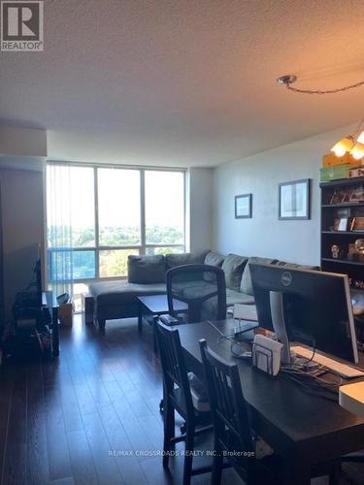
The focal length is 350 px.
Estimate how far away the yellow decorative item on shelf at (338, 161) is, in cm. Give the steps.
Opposite edges: (321, 163), (361, 161)
Actual size ≈ 37.9 cm
Apparent size = √((361 - 321)² + (163 - 161)²) = 40 px
Distance from the camera = focal length × actual size / apparent size = 350 × 37.9 / 40 = 331.6 cm
